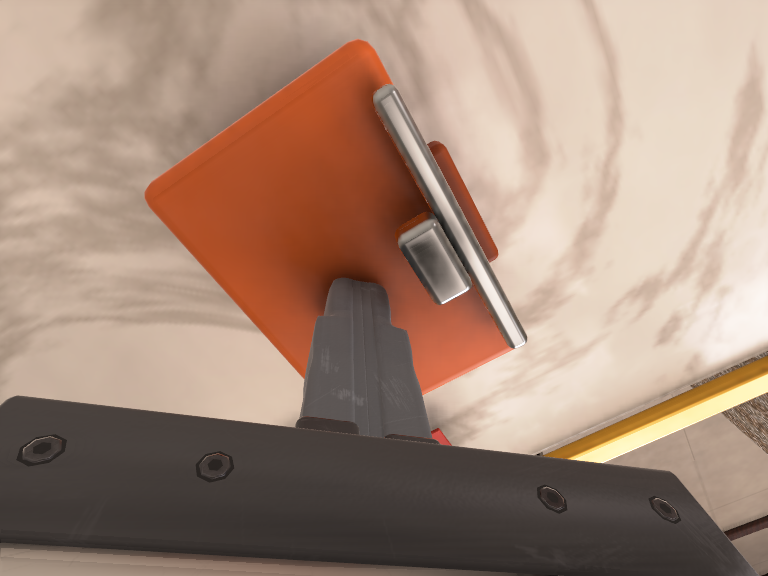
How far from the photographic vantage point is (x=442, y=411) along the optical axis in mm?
279

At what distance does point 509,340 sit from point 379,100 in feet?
0.300

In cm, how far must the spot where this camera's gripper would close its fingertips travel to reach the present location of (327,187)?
4.4

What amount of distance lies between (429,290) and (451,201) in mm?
28

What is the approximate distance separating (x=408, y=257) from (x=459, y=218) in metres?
0.020

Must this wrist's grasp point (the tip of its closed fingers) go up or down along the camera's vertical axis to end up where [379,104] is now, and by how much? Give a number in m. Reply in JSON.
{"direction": "up", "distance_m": 0.055}

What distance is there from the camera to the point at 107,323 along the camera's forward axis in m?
0.233

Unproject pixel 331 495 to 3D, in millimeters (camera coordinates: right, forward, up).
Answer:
(-7, 54, -28)

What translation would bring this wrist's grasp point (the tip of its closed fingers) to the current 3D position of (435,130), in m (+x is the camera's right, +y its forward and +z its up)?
(0.036, 0.046, 0.083)

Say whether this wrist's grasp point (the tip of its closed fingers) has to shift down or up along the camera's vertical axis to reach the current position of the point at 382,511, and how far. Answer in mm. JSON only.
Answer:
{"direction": "down", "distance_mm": 24}

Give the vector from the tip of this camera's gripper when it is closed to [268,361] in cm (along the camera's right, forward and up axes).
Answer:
(-6.1, 9.9, -4.0)

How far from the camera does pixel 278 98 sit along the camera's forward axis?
0.400ft

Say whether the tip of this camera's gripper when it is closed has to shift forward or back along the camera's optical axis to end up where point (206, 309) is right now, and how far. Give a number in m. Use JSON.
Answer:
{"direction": "forward", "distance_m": 0.081}

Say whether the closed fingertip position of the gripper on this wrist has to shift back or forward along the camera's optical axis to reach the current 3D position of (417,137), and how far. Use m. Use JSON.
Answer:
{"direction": "back", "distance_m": 0.039}

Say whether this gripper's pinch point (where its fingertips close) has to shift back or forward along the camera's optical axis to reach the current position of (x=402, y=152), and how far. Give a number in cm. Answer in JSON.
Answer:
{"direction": "back", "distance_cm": 3.7}

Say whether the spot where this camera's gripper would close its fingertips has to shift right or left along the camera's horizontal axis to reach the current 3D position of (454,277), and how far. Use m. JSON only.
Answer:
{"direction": "right", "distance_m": 0.033}

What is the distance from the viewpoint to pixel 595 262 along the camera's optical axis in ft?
0.772

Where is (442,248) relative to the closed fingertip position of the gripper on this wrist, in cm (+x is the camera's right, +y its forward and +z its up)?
(2.8, -3.3, 1.8)

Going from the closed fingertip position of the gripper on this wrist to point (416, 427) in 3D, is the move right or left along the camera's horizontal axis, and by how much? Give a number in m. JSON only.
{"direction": "right", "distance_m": 0.018}

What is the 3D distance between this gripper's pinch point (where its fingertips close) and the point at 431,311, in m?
0.030
